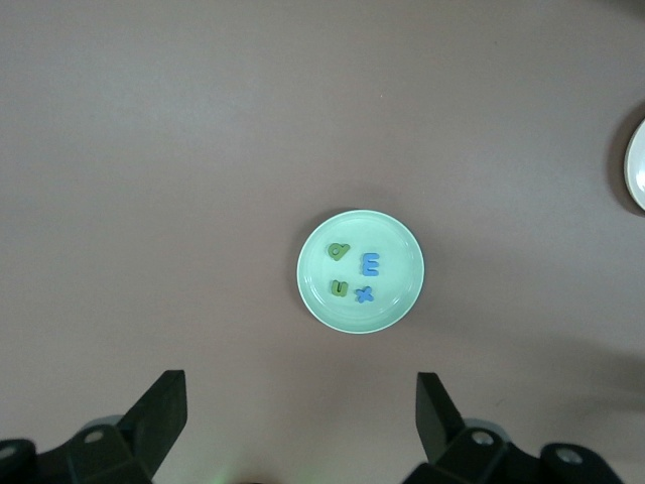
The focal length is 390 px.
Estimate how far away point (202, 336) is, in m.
0.648
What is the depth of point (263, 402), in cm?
67.7
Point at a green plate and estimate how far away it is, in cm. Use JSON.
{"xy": [359, 276], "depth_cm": 63.7}
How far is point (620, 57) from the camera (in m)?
0.598
